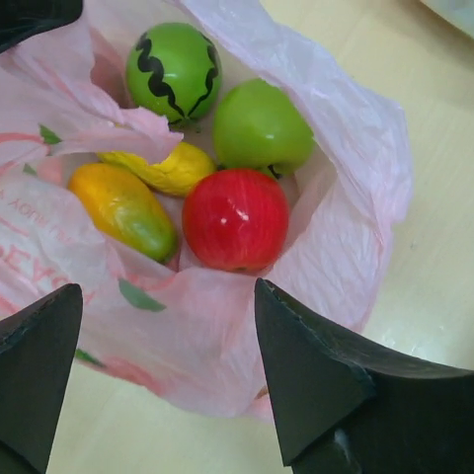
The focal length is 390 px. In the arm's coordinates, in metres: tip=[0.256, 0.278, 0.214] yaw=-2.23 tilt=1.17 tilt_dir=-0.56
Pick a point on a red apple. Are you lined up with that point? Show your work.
Red apple: at (237, 217)
Spot straight below the gripper: (226, 324)
Error right in the picture: about 0.019 m
Error up in the picture: about 0.067 m
Picture right, in the arm's axes = (cos(yaw), sin(yaw)) = (cos(-2.23), sin(-2.23)) = (-0.612, -0.790)
Picture up, in the arm's axes = (-sin(yaw), cos(yaw)) = (0.790, -0.612)
Move = error right * picture right + error up * picture up = 0.019 * (-0.612, -0.790) + 0.067 * (0.790, -0.612) = (0.041, -0.056) m
New position = tip + move = (0.256, 0.278) + (0.041, -0.056) = (0.297, 0.222) m
Distance to move = sqrt(0.041^2 + (-0.056)^2) = 0.069 m
Lined up (within 0.02 m)? 0.069 >= 0.02, so no
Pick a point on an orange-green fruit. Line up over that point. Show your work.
Orange-green fruit: at (121, 209)
Spot straight below the gripper: (226, 324)
Error right in the picture: about -0.065 m
Error up in the picture: about 0.080 m
Picture right, in the arm's axes = (cos(yaw), sin(yaw)) = (cos(-2.23), sin(-2.23)) = (-0.612, -0.790)
Picture up, in the arm's axes = (-sin(yaw), cos(yaw)) = (0.790, -0.612)
Move = error right * picture right + error up * picture up = -0.065 * (-0.612, -0.790) + 0.080 * (0.790, -0.612) = (0.103, 0.002) m
New position = tip + move = (0.256, 0.278) + (0.103, 0.002) = (0.359, 0.280) m
Distance to move = sqrt(0.103^2 + 0.002^2) = 0.103 m
Lined up already (within 0.02 m)? 0.103 >= 0.02, so no
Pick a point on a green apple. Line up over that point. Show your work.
Green apple: at (260, 128)
Spot straight below the gripper: (226, 324)
Error right in the picture: about 0.039 m
Error up in the picture: about 0.136 m
Picture right, in the arm's axes = (cos(yaw), sin(yaw)) = (cos(-2.23), sin(-2.23)) = (-0.612, -0.790)
Picture up, in the arm's axes = (-sin(yaw), cos(yaw)) = (0.790, -0.612)
Move = error right * picture right + error up * picture up = 0.039 * (-0.612, -0.790) + 0.136 * (0.790, -0.612) = (0.084, -0.114) m
New position = tip + move = (0.256, 0.278) + (0.084, -0.114) = (0.340, 0.164) m
Distance to move = sqrt(0.084^2 + (-0.114)^2) = 0.142 m
Lined up already (within 0.02 m)? 0.142 >= 0.02, so no
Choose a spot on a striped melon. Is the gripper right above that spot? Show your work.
Striped melon: at (172, 69)
Spot straight below the gripper: (226, 324)
Error right in the picture: about -0.022 m
Error up in the picture: about 0.183 m
Picture right, in the arm's axes = (cos(yaw), sin(yaw)) = (cos(-2.23), sin(-2.23)) = (-0.612, -0.790)
Picture up, in the arm's axes = (-sin(yaw), cos(yaw)) = (0.790, -0.612)
Move = error right * picture right + error up * picture up = -0.022 * (-0.612, -0.790) + 0.183 * (0.790, -0.612) = (0.158, -0.095) m
New position = tip + move = (0.256, 0.278) + (0.158, -0.095) = (0.414, 0.183) m
Distance to move = sqrt(0.158^2 + (-0.095)^2) = 0.184 m
Lined up (within 0.02 m)? 0.184 >= 0.02, so no
